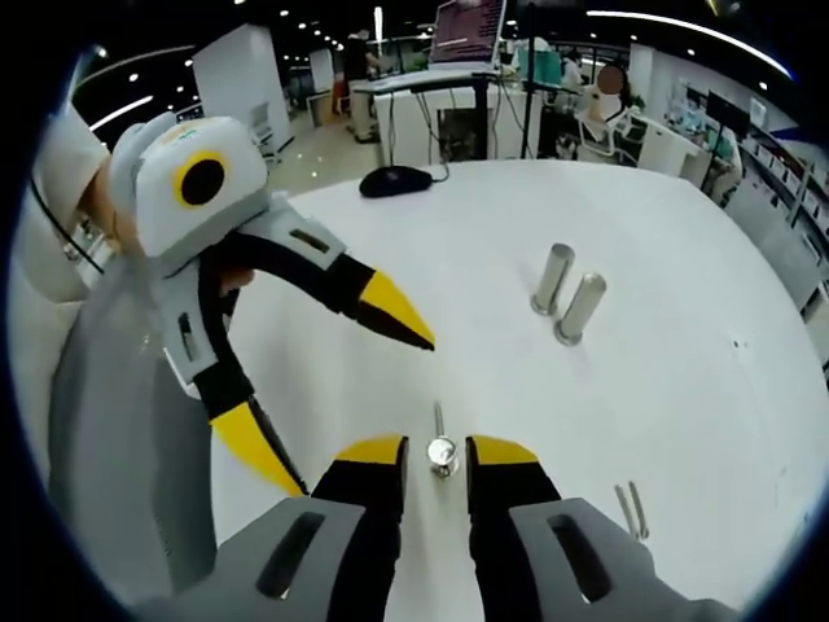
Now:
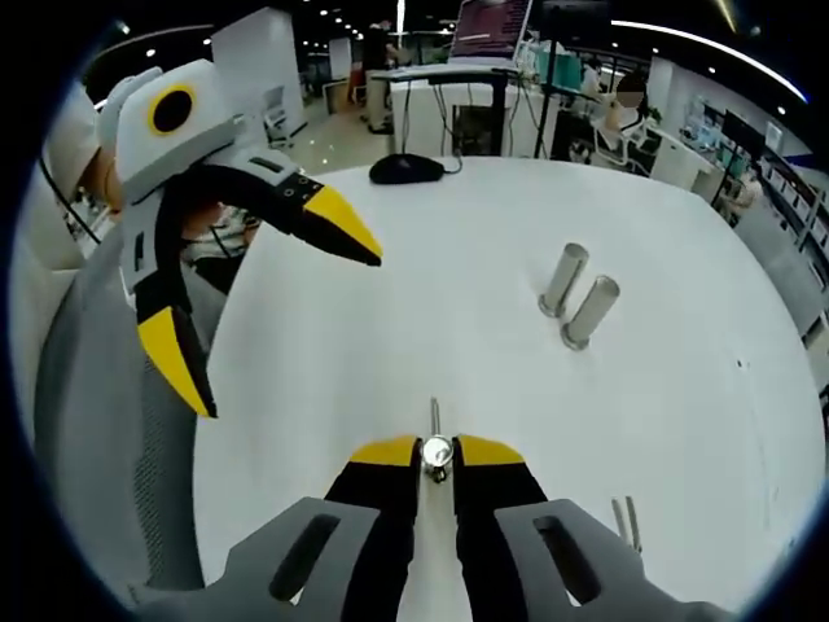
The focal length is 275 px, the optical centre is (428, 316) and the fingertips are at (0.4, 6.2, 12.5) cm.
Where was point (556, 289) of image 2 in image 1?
[546, 289]
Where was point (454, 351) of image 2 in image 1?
[453, 356]
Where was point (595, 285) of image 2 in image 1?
[583, 283]
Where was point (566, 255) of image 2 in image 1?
[553, 256]
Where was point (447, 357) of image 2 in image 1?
[447, 361]
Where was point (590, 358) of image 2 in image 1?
[583, 352]
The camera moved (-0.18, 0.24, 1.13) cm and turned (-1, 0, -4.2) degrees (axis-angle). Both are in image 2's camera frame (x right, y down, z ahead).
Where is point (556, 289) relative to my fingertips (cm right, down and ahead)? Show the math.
Match in image 1: (546, 289)
Lens distortion: small
Corrected for the turn = (546, 289) rotated by (1, 0, 4.2) degrees = (548, 293)
Shift in x = 548 - 556 = -8 px, too small to triangulate
Depth ≈ 19.9 cm
Right of the camera ≈ 10.0 cm
Down from the camera ≈ -2.1 cm
From the fingertips = (right, down, depth) - fingertips = (10.0, -2.1, 19.9) - (0.4, 6.2, 12.5) = (9.6, -8.3, 7.4) cm
Would the fingertips close on that exact spot? no
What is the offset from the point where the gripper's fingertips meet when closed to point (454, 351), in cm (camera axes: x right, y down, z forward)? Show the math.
Match in image 1: (453, 356)
Lens distortion: small
Corrected for the turn = (453, 356) rotated by (1, 0, 4.2) degrees = (450, 353)
Shift in x = 450 - 454 = -4 px, too small to triangulate
Depth ≈ 19.9 cm
Right of the camera = (x - centre x) × depth / focal length = (454 - 428) × 19.9 / 275 = 1.9 cm
Down from the camera = (y - centre y) × depth / focal length = (351 - 316) × 19.9 / 275 = 2.5 cm
From the fingertips = (right, down, depth) - fingertips = (1.9, 2.5, 19.9) - (0.4, 6.2, 12.5) = (1.5, -3.7, 7.4) cm
Would the fingertips close on that exact spot? no
